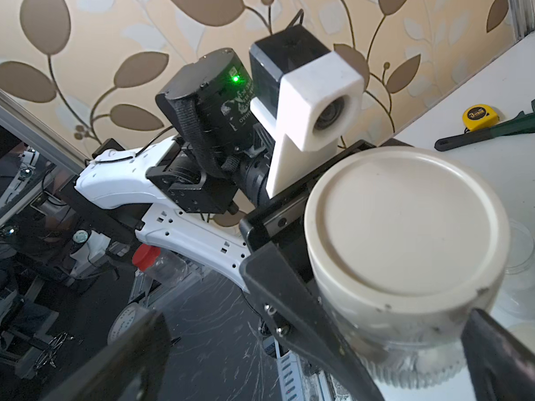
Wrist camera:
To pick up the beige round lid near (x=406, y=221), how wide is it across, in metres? 0.079m.
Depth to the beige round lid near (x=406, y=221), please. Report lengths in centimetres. 12.6cm.
